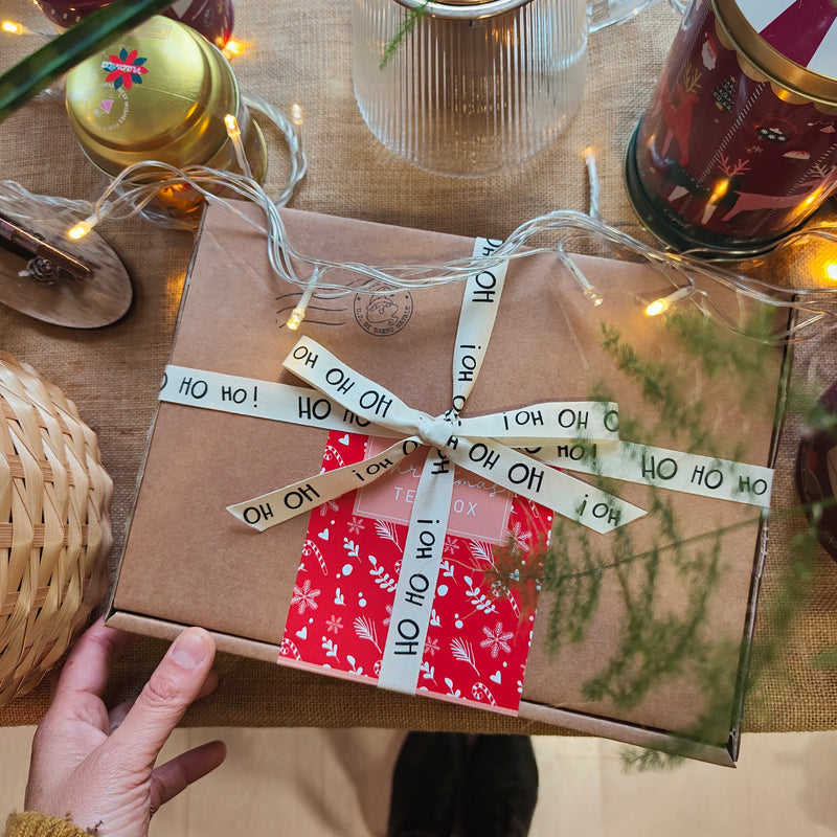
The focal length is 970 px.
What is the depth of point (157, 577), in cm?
49.1
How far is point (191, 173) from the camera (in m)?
0.527
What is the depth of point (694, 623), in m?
0.458
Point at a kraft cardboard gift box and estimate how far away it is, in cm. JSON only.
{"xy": [407, 351], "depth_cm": 50.6}
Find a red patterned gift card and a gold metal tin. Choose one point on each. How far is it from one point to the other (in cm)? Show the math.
Red patterned gift card: pixel (459, 594), depth ≈ 48.2 cm
Gold metal tin: pixel (159, 102), depth ≈ 48.8 cm
Gap across the image ≈ 28.9 cm
Depth gap = 48.8 − 48.2 = 0.6 cm
Distance = √(gap across the image² + depth gap²) = √(28.9² + 0.6²) = 28.9 cm
